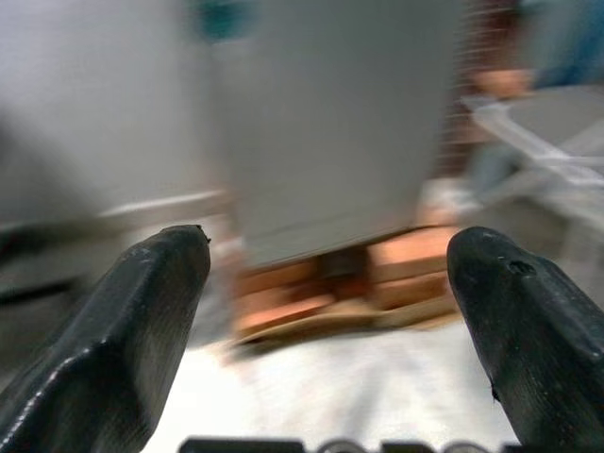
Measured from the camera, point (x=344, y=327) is thirty-seven inches away.
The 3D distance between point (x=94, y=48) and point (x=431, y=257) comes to thirty-six inches.
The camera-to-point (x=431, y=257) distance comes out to thirty-four inches.
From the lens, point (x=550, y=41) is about thirty-seven inches away.
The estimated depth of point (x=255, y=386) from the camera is thirty-three inches.
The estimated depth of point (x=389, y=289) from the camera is thirty-five inches.
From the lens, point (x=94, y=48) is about thirty-six inches away.
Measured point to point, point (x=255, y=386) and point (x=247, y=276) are ten inches apart.
